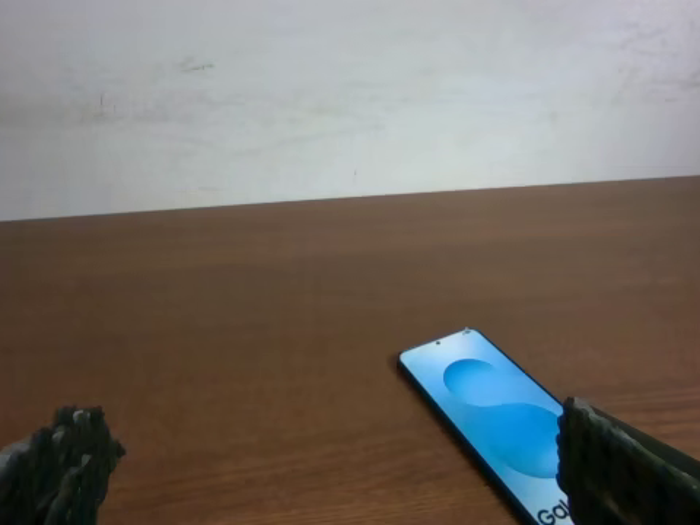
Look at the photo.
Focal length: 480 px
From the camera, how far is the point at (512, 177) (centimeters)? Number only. 66.4
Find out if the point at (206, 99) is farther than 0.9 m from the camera no
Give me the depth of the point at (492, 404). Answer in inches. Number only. 12.3
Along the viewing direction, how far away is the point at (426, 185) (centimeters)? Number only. 65.1
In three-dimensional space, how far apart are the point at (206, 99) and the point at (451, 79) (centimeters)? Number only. 29.7
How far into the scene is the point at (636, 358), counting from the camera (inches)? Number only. 14.4
